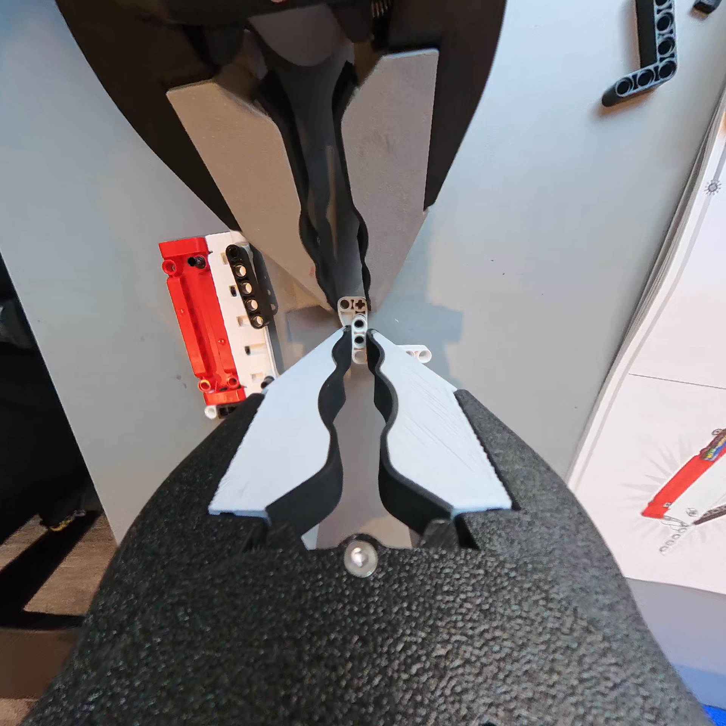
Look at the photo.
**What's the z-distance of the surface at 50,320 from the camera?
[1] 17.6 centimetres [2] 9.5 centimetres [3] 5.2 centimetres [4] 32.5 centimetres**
[1]

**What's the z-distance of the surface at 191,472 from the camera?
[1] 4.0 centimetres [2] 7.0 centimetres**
[2]

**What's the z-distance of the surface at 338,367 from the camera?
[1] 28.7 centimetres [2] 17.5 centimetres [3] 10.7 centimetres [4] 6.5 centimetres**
[3]

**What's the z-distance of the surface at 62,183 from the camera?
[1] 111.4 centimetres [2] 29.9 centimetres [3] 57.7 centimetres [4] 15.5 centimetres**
[4]

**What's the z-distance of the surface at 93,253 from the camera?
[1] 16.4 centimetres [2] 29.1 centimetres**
[1]

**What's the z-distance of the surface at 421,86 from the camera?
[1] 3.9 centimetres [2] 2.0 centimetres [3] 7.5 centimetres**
[3]

